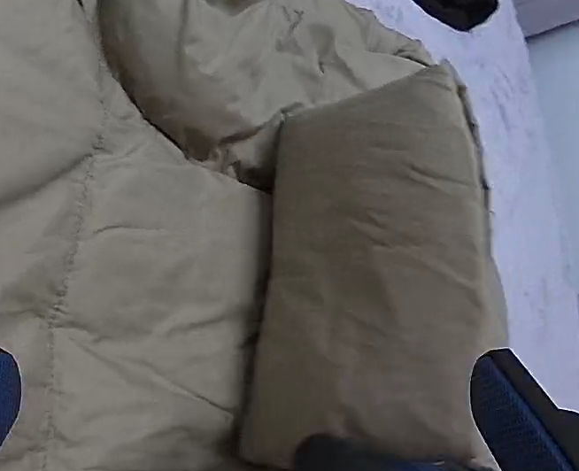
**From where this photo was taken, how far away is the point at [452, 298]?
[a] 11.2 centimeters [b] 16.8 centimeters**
[b]

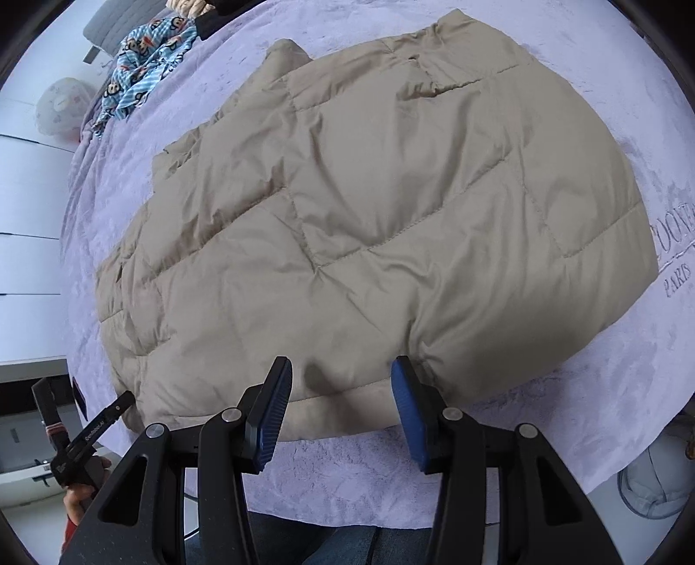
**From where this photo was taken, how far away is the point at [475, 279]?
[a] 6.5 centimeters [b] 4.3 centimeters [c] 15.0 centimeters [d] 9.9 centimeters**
[d]

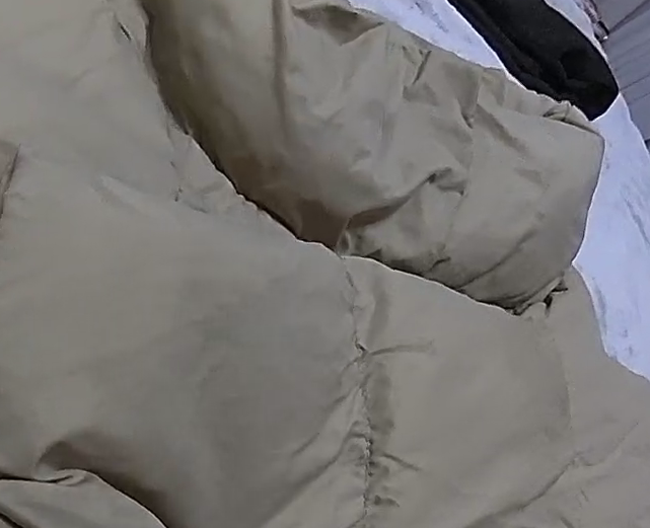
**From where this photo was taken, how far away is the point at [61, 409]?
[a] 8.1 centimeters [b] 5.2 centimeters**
[a]

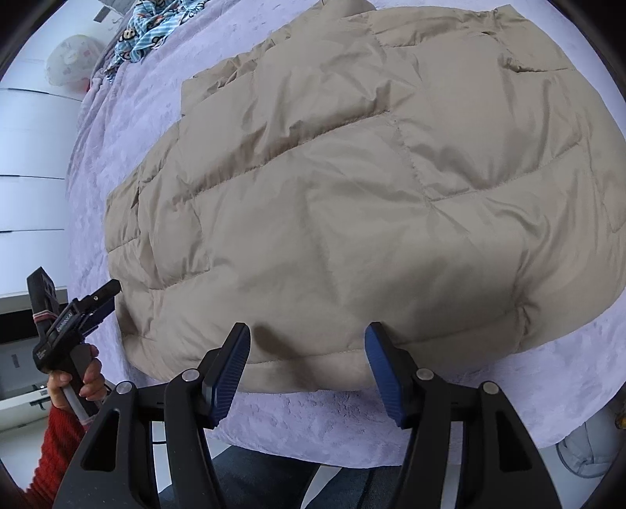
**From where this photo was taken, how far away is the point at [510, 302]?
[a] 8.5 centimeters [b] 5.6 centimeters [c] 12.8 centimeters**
[a]

